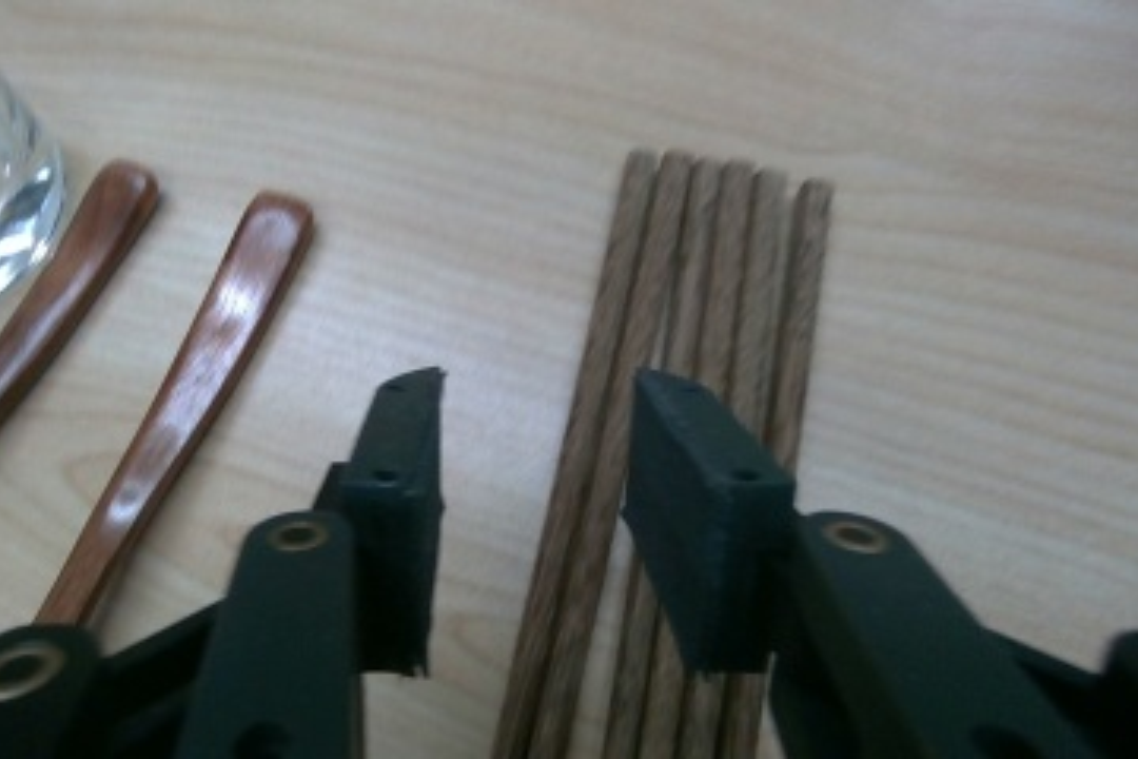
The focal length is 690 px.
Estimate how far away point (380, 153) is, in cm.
16.9
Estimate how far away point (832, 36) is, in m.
0.172
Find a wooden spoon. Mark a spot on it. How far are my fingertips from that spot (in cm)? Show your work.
Where the fingertips would meet: pixel (532, 419), depth ≈ 11.2 cm
Wooden spoon: pixel (273, 235), depth ≈ 15.6 cm
Forward = object depth - fingertip depth = 15.6 - 11.2 = 4.4 cm
Right of the fingertips ≈ -5.5 cm
Down from the fingertips ≈ -3.9 cm
Total distance = sqrt(forward^2 + right^2 + down^2) = sqrt(4.4^2 + (-5.5)^2 + (-3.9)^2) = 8.1 cm
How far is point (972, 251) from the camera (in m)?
0.152
